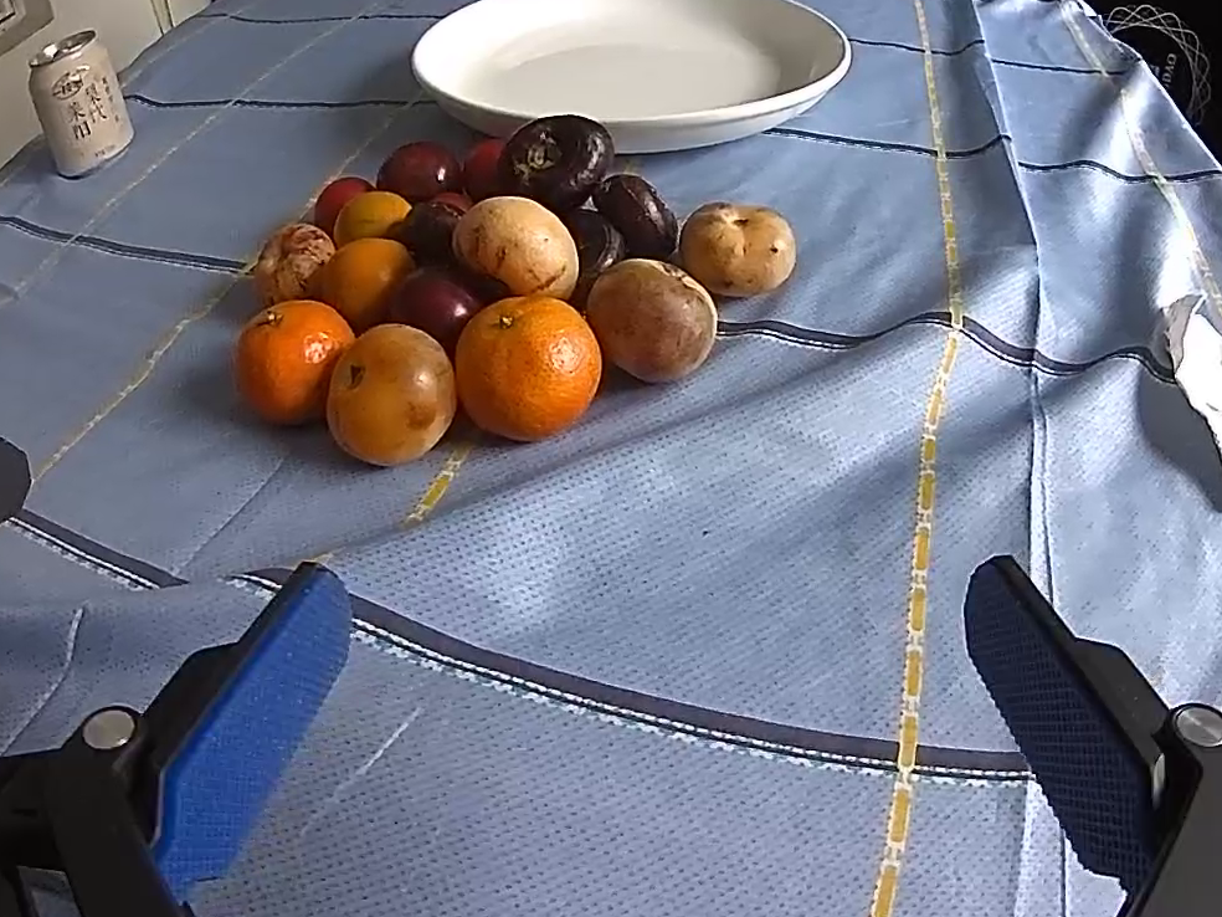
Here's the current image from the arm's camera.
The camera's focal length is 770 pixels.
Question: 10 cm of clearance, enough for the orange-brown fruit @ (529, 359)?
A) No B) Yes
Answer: B

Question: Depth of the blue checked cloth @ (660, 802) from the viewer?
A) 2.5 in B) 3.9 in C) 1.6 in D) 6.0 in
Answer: D

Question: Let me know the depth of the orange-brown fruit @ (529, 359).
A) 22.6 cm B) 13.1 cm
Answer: A

